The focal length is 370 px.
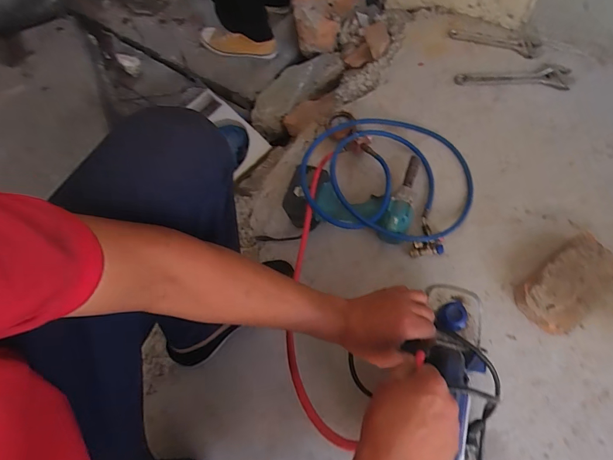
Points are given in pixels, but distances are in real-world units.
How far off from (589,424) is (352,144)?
69.5 centimetres

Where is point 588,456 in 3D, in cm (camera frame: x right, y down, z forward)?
(46.8, 37.4, 58.1)

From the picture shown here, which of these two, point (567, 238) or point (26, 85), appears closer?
point (567, 238)

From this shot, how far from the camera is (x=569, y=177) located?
2.417 feet

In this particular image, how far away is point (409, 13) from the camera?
3.415ft

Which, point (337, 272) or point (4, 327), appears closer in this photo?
point (4, 327)

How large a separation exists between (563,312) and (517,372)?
13.8cm

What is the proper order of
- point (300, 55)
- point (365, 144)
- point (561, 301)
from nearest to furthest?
1. point (561, 301)
2. point (365, 144)
3. point (300, 55)

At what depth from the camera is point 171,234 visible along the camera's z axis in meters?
0.378

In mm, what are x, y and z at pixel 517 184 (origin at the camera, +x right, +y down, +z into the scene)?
(474, -102, 767)

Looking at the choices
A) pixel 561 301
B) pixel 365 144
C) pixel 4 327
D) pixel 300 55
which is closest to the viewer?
pixel 4 327

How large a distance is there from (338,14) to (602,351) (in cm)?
126.0

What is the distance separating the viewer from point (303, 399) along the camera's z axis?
48.7 cm

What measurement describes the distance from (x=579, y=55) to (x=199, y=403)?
1.189 meters

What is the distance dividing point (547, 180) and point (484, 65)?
14.10 inches

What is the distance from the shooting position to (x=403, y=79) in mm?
938

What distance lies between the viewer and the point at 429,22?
101.0 cm

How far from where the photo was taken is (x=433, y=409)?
0.362 meters

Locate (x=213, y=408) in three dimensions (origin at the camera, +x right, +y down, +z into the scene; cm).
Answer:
(-15.9, 32.0, 73.0)

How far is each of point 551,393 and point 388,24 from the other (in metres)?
1.067

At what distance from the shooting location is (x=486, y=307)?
0.676 metres

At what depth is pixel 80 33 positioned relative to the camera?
4.742 ft

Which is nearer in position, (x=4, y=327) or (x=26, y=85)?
(x=4, y=327)
